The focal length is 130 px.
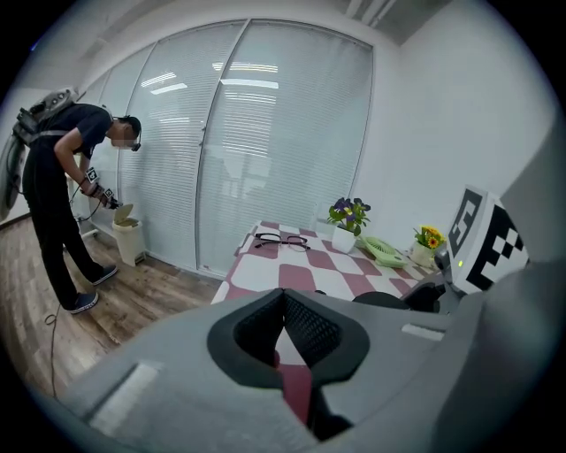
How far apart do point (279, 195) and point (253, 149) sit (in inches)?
14.02

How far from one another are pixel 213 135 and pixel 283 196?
64.6 centimetres

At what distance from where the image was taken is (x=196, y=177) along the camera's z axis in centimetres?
82.3

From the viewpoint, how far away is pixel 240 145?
77.8cm

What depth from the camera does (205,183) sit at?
853mm

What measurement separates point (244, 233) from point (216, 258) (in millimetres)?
365

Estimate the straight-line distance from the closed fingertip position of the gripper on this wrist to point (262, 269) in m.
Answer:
0.126

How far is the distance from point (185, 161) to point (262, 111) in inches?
25.35

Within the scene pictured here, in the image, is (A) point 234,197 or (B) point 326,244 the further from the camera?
(A) point 234,197

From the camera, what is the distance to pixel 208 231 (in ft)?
3.167

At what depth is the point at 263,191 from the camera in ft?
2.872

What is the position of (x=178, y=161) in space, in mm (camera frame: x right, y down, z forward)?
(-773, -477, 788)

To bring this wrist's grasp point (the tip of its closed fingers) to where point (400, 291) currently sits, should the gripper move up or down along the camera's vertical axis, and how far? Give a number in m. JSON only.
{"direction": "down", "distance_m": 0.093}

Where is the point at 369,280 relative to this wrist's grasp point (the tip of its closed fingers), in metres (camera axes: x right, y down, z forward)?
(0.180, 0.067, 0.139)

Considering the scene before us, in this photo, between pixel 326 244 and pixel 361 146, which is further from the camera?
pixel 361 146

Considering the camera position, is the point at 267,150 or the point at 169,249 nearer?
the point at 267,150

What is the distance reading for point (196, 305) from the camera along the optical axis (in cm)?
80.7

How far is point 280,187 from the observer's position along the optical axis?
0.866 metres

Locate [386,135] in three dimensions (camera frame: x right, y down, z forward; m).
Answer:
(0.753, -0.648, 0.708)

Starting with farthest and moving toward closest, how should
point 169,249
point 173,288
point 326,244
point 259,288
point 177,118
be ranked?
point 169,249, point 173,288, point 177,118, point 326,244, point 259,288

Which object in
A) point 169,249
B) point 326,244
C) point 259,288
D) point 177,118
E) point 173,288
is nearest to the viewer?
point 259,288

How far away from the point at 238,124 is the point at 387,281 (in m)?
1.073

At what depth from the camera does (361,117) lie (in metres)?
0.699

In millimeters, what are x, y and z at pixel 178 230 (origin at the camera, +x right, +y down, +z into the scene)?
(-879, 41, 962)

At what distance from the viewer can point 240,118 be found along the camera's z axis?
717 millimetres

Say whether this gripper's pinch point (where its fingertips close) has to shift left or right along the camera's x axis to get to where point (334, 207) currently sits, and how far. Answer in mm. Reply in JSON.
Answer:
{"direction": "right", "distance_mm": 137}

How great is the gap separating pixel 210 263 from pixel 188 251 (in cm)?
22.4
